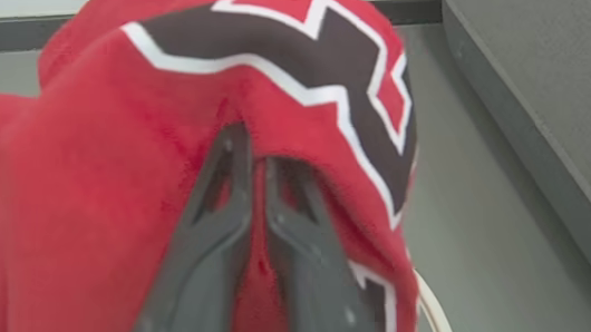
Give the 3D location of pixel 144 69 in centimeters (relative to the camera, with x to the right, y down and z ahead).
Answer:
(-2.9, -1.9, 10.1)

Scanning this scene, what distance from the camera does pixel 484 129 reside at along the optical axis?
2.328 ft

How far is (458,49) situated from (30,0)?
0.511 meters

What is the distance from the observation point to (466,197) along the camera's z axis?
2.117 ft

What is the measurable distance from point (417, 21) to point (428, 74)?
9.3 centimetres

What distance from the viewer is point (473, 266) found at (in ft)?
1.958

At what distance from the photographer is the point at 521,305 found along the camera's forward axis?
22.93 inches

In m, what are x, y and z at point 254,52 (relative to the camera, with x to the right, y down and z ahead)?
(-0.007, -0.021, 0.099)

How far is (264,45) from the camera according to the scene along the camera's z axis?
0.098m

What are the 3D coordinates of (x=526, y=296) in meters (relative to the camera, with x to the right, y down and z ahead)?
(0.239, 0.135, 0.590)

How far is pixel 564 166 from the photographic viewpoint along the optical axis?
1.802 feet

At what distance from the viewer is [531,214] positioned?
25.59 inches

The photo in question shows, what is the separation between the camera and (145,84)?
102 mm

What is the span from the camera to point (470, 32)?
639 millimetres
